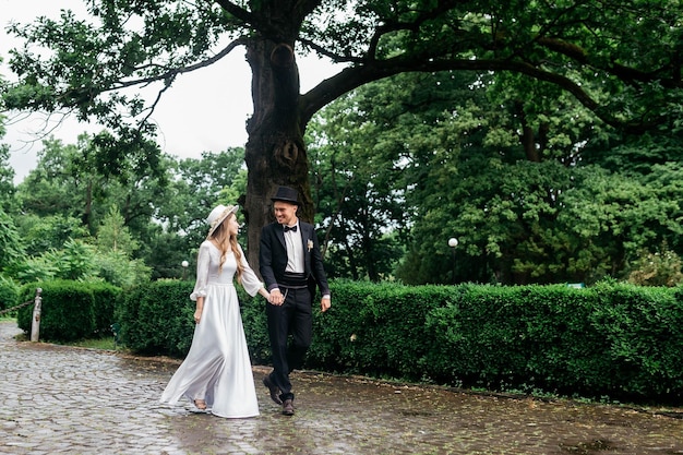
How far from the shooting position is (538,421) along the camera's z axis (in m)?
8.20

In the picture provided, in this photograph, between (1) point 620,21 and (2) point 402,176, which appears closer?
(1) point 620,21

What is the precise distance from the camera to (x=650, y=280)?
80.2 feet

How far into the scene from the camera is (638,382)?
970 cm

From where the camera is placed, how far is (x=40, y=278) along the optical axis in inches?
1288

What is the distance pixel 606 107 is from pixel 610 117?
0.99 ft

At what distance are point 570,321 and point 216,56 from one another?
8.47 meters

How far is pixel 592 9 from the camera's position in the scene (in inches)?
564

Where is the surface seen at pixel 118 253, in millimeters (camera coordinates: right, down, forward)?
(-15017, 1762, 50125)

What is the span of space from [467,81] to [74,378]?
25.3m

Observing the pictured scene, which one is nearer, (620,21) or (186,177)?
(620,21)

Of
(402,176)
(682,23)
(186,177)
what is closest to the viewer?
(682,23)

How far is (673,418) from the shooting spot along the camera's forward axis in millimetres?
8859

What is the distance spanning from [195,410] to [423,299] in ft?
14.9

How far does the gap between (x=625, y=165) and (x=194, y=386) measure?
26.9m

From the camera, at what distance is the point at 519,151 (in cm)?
3312

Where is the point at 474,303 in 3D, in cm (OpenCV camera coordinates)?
(194, 112, 1091)

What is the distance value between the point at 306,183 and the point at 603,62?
6391 millimetres

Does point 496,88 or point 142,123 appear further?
point 496,88

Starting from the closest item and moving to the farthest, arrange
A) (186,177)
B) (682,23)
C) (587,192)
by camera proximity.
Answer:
(682,23)
(587,192)
(186,177)

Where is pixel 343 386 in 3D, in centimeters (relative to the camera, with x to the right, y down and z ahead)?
(2, 234, 1095)

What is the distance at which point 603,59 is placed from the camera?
14758mm

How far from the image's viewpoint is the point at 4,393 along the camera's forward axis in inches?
365
